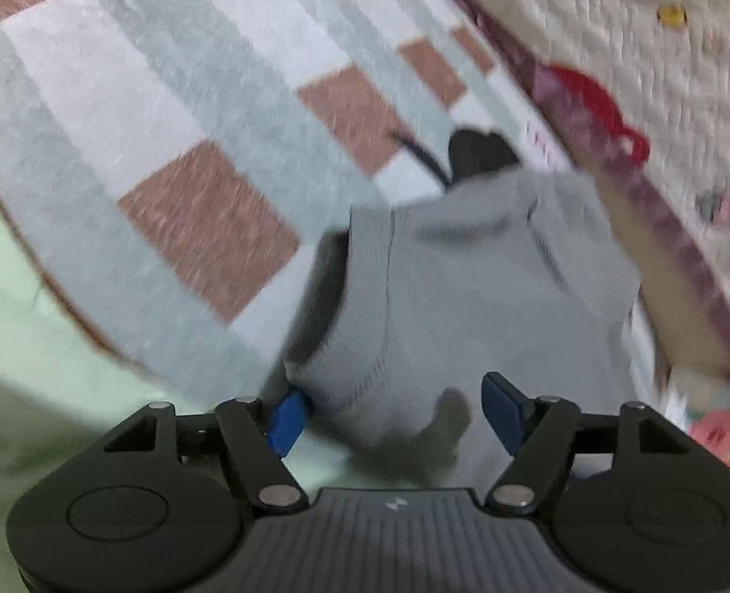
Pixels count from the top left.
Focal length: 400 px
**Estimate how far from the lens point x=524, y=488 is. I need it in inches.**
I'd say 2.4 in.

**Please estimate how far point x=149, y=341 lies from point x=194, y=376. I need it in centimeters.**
Estimated: 2.1 cm.

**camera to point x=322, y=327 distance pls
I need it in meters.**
Close to 0.180 m.

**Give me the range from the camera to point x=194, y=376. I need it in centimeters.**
Maybe 13.9 cm.

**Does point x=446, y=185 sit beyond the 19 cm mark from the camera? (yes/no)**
yes

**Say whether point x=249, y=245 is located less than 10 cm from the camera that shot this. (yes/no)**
no

